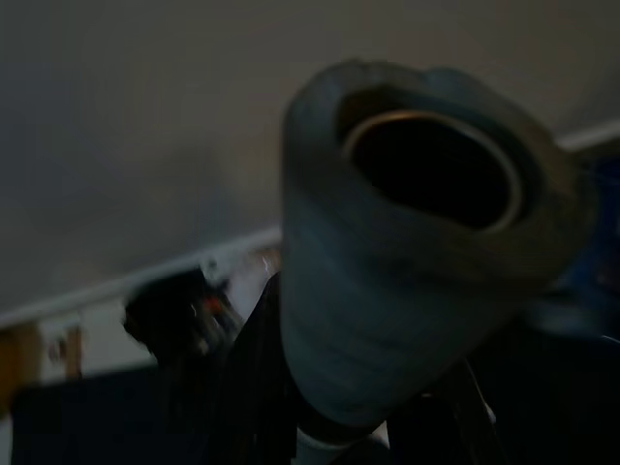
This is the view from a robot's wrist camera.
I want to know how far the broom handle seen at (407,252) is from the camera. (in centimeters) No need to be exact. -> 4
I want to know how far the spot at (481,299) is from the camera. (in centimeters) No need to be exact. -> 4
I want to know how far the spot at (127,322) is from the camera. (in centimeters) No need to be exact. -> 71
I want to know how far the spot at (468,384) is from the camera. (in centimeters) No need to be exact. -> 7
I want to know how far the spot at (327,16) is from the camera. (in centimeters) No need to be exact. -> 25
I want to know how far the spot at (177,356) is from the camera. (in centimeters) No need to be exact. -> 72
